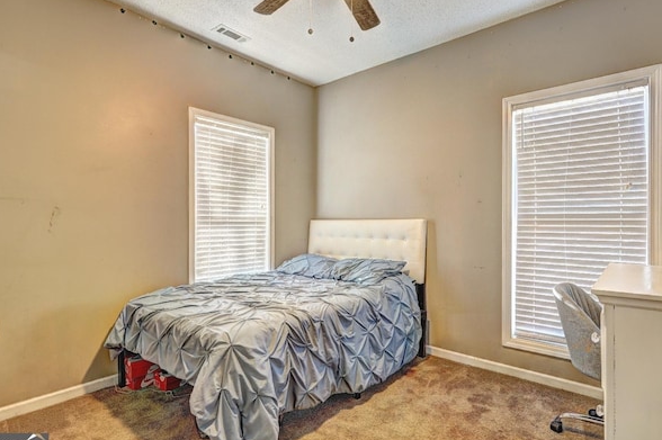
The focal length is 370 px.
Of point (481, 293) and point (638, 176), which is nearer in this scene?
point (638, 176)

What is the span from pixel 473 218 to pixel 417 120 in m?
1.08

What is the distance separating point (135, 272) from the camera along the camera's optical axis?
9.55 feet

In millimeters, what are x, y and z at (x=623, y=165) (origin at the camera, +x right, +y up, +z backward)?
(1981, 366, -2438)

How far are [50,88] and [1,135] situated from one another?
17.0 inches

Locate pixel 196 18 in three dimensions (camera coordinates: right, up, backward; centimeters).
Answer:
(-108, 162, -295)

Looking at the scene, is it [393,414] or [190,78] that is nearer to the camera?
[393,414]

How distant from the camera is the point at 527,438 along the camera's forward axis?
81.9 inches

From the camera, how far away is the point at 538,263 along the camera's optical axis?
110 inches

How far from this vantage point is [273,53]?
3.53 m

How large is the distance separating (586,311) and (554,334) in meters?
0.60

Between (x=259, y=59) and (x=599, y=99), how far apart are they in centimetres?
294

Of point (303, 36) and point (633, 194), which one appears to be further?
point (303, 36)

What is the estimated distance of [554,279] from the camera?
8.98 ft

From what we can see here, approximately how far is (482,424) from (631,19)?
2.81m

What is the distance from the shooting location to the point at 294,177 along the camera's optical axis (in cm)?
416

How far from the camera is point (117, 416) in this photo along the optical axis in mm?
2354

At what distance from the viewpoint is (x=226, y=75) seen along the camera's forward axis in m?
3.48

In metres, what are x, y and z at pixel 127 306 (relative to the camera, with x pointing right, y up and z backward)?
(-1.41, -0.60, -2.58)

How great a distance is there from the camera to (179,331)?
6.82 ft

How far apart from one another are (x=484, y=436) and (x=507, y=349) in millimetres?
998
